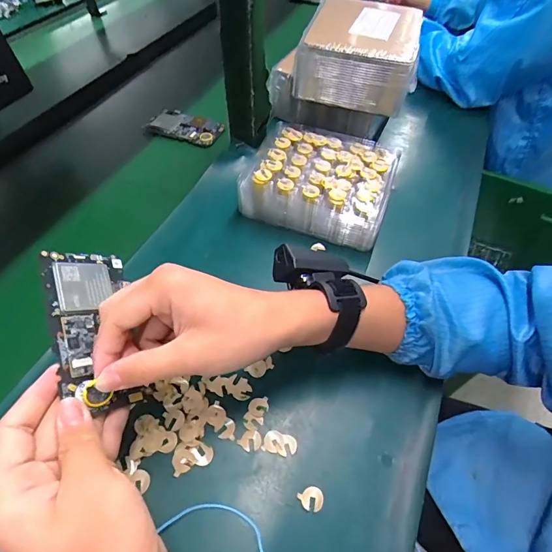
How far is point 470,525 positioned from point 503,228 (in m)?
0.642

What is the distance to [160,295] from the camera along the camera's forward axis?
251mm

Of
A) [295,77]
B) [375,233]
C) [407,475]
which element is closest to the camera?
[407,475]

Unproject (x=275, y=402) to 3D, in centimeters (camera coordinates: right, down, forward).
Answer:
(0.0, 11.6, 34.5)

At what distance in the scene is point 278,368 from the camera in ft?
1.183

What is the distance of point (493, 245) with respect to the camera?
87.8 centimetres

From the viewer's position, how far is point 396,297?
32.1 cm

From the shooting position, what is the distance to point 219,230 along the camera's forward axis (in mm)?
477

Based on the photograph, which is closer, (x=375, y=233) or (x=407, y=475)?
(x=407, y=475)

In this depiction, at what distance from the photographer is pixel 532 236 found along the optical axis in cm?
81.9

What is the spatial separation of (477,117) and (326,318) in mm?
610

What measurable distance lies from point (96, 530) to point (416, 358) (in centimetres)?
26.4

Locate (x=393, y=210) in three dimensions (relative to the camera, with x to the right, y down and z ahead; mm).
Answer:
(300, -167, 960)

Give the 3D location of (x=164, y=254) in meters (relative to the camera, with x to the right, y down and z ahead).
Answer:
(-0.132, -0.025, 0.444)

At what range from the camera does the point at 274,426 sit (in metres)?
0.333

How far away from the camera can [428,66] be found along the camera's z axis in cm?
61.9

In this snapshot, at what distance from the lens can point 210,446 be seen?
0.320 meters

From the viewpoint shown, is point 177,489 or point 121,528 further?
point 177,489

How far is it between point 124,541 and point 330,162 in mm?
418

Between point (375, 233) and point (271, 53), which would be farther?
point (271, 53)

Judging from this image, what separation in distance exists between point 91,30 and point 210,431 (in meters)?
1.059

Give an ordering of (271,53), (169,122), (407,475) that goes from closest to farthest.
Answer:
(407,475) → (169,122) → (271,53)

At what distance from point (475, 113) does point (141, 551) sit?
0.780 metres
